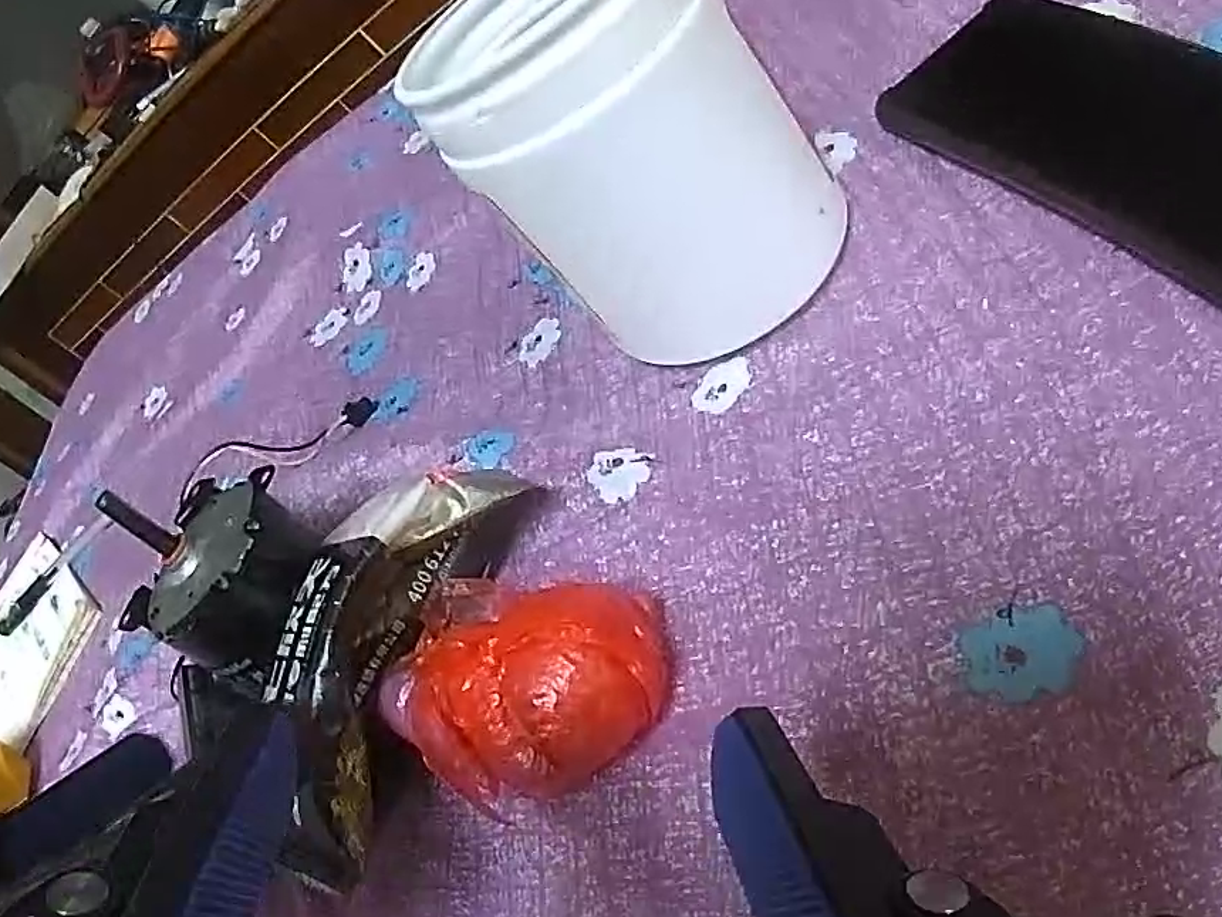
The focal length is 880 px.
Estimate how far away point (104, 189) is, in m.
1.129
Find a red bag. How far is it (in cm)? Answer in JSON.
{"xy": [543, 684], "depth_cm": 17.3}
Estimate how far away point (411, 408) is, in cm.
32.5
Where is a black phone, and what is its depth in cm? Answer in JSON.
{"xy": [1126, 158], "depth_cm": 16.0}
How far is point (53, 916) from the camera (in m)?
0.070
